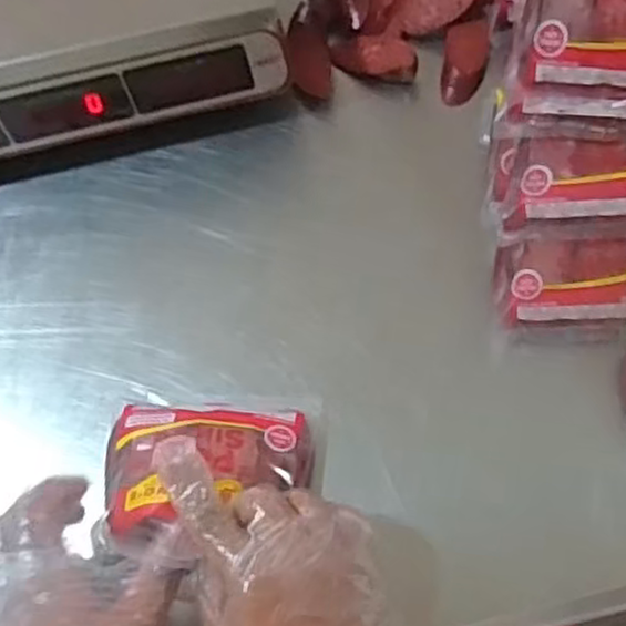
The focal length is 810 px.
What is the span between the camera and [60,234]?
2.264 feet

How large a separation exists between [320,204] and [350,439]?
200mm

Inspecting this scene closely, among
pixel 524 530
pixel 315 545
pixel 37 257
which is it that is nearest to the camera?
pixel 315 545

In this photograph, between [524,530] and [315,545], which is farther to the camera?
[524,530]

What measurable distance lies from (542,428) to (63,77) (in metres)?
0.44

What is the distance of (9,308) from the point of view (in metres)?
0.67

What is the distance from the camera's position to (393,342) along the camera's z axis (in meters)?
0.62

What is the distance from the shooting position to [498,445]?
57.6 centimetres

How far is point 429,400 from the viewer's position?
0.60 meters

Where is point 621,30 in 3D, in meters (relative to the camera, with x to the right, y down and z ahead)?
(0.201, -0.180, 0.527)

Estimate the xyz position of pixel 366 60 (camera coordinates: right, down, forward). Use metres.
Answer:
(0.049, -0.207, 0.709)

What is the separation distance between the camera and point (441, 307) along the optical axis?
24.42 inches

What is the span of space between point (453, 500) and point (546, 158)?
252 millimetres

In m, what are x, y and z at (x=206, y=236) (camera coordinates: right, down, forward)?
(-0.080, -0.057, 0.673)

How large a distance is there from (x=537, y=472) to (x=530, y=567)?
68mm

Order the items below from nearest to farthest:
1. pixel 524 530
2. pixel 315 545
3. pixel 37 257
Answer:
pixel 315 545, pixel 524 530, pixel 37 257

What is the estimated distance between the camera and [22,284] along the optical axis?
67.5 cm

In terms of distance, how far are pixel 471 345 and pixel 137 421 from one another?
9.75 inches

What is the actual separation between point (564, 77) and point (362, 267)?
0.20 metres

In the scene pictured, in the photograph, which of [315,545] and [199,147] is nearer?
[315,545]

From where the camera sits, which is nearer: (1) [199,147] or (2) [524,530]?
(2) [524,530]

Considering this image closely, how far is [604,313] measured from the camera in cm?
56.8

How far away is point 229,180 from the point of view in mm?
697
